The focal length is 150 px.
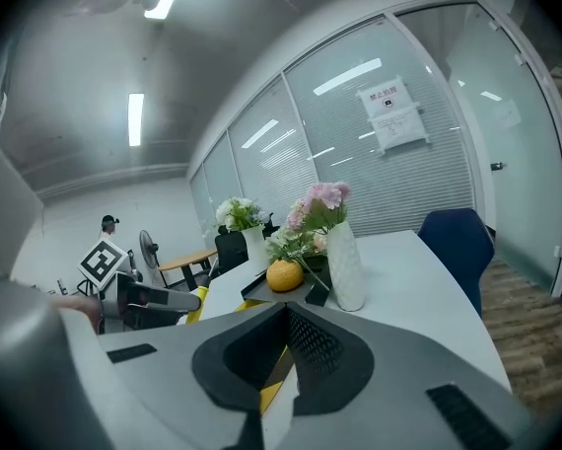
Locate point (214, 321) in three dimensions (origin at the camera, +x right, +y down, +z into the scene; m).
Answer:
(-0.039, 0.056, 0.074)

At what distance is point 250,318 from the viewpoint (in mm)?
81

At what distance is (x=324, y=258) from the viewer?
450mm

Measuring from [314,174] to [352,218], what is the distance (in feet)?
1.603

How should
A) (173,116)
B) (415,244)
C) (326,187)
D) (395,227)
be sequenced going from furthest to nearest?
(173,116) > (395,227) > (415,244) > (326,187)

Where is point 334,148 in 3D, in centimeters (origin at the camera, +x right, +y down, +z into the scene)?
(41.3, -59.9, 104.9)

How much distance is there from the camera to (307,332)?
0.077m

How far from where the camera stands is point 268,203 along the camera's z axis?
5.475 ft

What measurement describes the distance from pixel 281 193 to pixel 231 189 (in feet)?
3.363

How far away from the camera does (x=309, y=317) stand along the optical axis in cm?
8.0

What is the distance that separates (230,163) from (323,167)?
1482mm

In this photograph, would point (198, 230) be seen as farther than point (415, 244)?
Yes

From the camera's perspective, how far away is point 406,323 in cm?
19.6

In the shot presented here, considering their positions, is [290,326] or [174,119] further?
[174,119]

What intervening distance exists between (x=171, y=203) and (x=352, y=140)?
4.033 metres

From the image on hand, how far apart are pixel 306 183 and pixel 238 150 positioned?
3.828 feet

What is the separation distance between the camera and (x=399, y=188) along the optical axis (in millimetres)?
816

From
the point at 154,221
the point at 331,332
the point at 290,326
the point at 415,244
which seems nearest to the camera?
the point at 331,332

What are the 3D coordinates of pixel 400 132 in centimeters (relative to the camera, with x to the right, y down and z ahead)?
(76.5, -60.6, 70.9)

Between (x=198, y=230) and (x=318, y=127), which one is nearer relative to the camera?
(x=318, y=127)

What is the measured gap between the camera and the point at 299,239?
0.498 m

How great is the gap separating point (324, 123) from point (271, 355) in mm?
1367

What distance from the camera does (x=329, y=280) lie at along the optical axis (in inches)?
15.10
